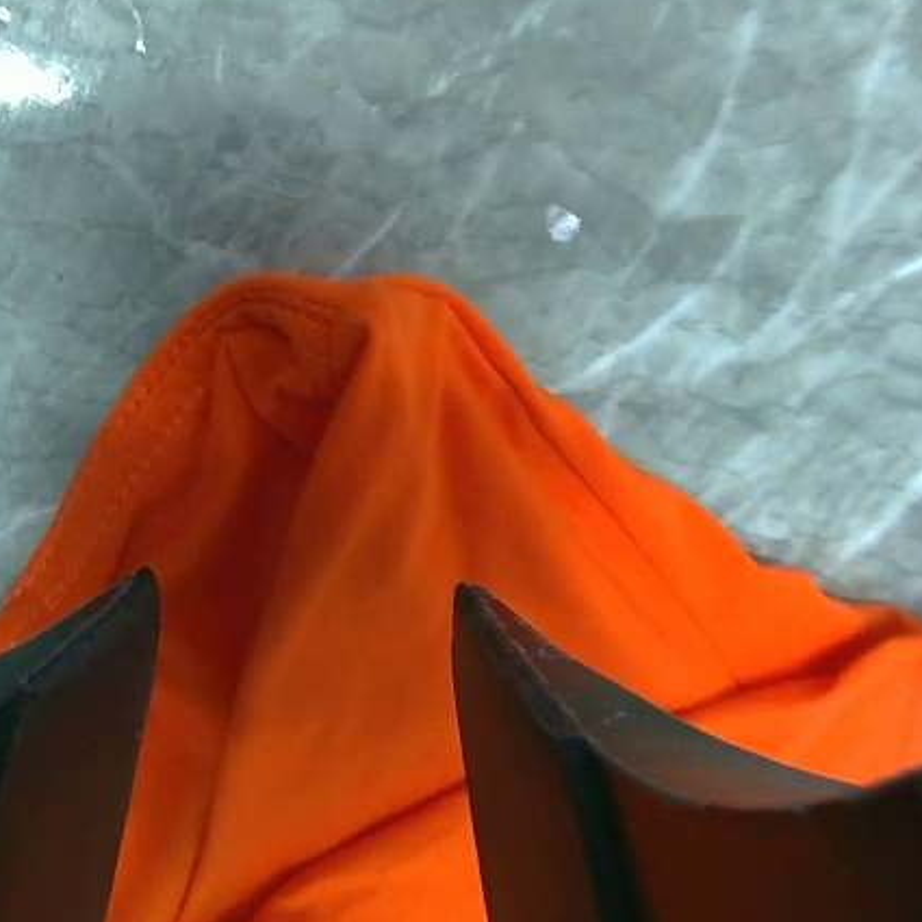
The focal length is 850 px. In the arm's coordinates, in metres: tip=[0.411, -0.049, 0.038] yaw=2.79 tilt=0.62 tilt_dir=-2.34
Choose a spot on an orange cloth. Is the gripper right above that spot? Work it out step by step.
Orange cloth: pixel (328, 454)
Where the gripper would land: (290, 575)
Error right in the image: about 0.007 m
Error up in the image: about 0.024 m
Image right, in the arm's axes = (cos(yaw), sin(yaw)) = (cos(2.79), sin(2.79)) = (-0.939, 0.344)
Image up, in the arm's axes = (-sin(yaw), cos(yaw)) = (-0.344, -0.939)
Move = error right * image right + error up * image up = 0.007 * (-0.939, 0.344) + 0.024 * (-0.344, -0.939) = (-0.015, -0.020) m
Target = tip + move = (0.411, -0.049) + (-0.015, -0.020) = (0.396, -0.069) m
Length of the move = sqrt((-0.015)^2 + (-0.020)^2) = 0.025 m
Lined up (within 0.02 m)? 0.025 >= 0.02, so no
